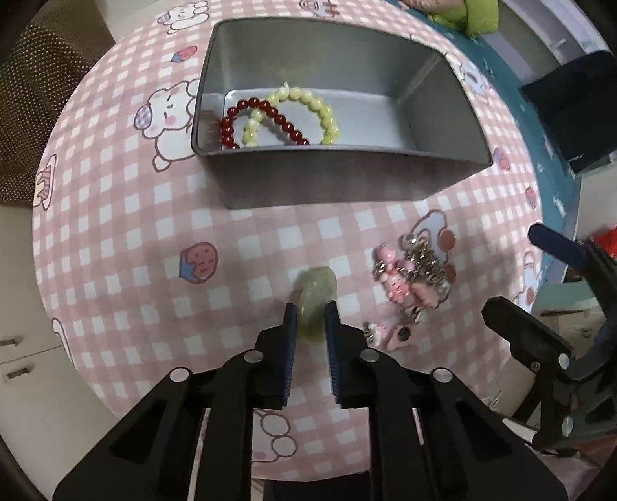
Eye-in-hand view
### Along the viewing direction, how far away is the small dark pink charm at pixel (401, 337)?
14.3cm

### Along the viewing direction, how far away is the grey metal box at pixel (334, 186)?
11.5cm

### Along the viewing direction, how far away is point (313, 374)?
13.3cm

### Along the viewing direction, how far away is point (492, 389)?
15.7cm

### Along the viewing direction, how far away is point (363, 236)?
14.7cm

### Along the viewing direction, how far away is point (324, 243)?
14.2cm

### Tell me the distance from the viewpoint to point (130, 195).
12.3cm

